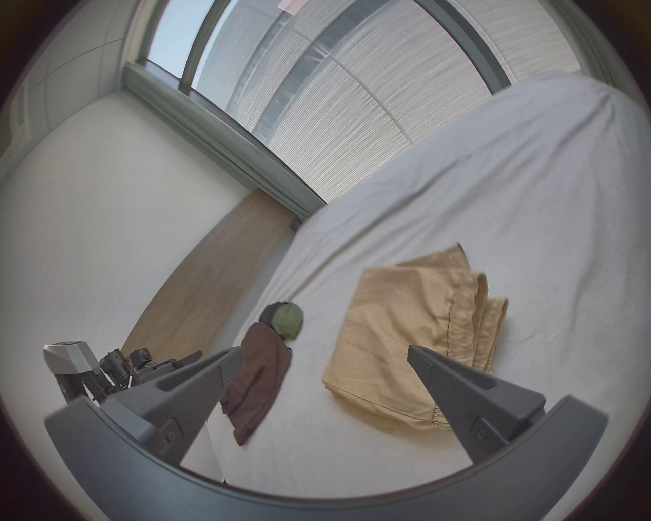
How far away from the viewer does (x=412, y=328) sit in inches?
7.91

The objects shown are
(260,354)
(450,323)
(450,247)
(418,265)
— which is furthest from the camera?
(260,354)

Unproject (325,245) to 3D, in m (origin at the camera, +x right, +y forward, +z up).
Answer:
(0.003, 0.727, 0.064)

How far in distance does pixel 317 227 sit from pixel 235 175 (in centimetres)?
86.4

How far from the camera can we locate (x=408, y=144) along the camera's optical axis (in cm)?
88.0

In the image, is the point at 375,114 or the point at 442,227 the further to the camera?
the point at 375,114

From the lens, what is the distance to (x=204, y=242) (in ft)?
3.037

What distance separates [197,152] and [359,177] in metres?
1.329

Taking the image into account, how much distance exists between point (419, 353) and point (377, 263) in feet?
1.084

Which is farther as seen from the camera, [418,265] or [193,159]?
[193,159]

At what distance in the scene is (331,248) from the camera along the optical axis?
2.144 feet

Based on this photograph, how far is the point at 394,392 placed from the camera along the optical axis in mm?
158

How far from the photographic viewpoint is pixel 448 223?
0.980 ft

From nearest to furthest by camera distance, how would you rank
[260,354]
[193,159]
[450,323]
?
[450,323] → [260,354] → [193,159]

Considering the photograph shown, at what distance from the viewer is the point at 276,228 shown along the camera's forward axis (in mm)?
1274

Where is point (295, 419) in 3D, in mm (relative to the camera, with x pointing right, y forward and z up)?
(-58, 272, -314)

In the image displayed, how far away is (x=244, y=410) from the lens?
359mm

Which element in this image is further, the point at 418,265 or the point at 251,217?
the point at 251,217

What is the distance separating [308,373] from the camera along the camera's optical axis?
0.341 m

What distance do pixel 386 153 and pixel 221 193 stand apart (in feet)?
3.912

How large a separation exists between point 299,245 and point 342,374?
34.59 inches

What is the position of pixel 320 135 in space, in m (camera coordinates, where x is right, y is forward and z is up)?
(-0.031, 0.998, 0.817)

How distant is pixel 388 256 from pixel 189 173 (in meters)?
1.467
